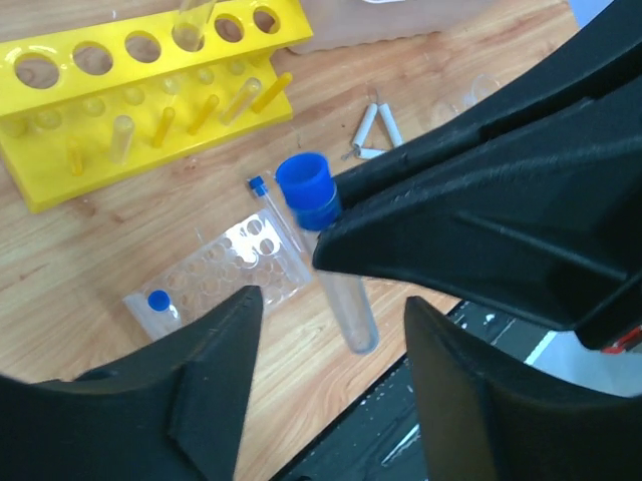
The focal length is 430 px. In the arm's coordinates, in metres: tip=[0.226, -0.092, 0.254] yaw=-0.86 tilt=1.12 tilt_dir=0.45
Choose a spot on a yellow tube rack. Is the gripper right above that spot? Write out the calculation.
Yellow tube rack: pixel (48, 124)
Where the gripper would land: (330, 298)
Gap right in the image ~ -0.120 m
Gap up in the image ~ 0.131 m
Image right, in the arm's axes = (cos(yaw), sin(yaw)) = (cos(-0.86), sin(-0.86)) = (0.652, -0.758)
Image up, in the arm's axes = (-sin(yaw), cos(yaw)) = (0.758, 0.652)
Move = gap right * image right + gap up * image up = -0.120 * (0.652, -0.758) + 0.131 * (0.758, 0.652) = (0.021, 0.176) m
Goal = tip + move = (0.226, -0.092) + (0.021, 0.176) = (0.247, 0.084) m
Length of the move = sqrt(0.021**2 + 0.176**2) = 0.177 m
Lined up (within 0.02 m)? 0.177 >= 0.02, so no
